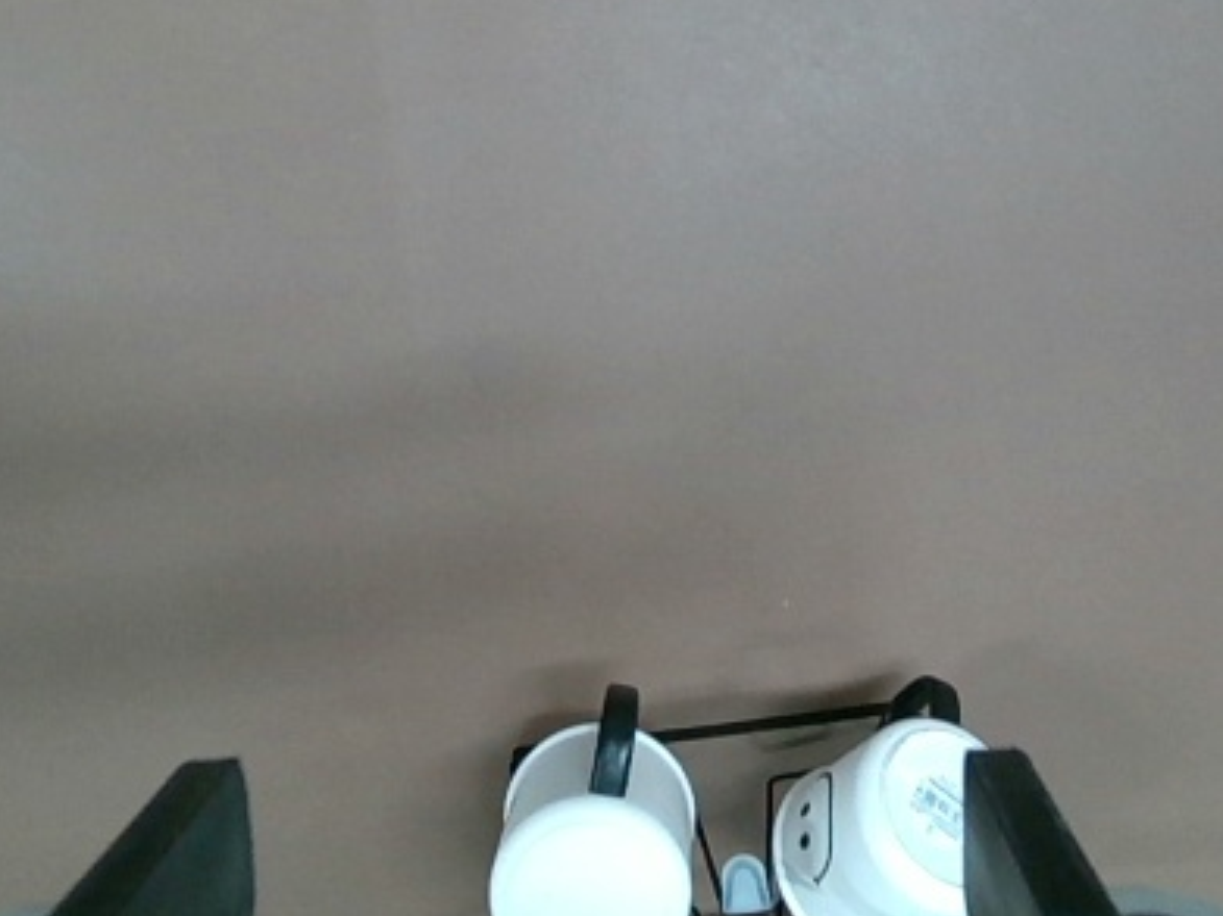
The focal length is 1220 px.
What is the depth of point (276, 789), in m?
0.659
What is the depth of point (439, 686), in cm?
65.6
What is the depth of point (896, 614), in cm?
66.2
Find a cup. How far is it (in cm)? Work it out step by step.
Pixel: (589, 889)
Opposite edges: (501, 835), (688, 843)
Apparent span = √((688 − 501)² + (843 − 835)²) = 187 px
Real span ≈ 8.0 cm
Distance = focal length × real span ÷ apparent span = 1220 × 8.0 ÷ 187 = 52.2 cm
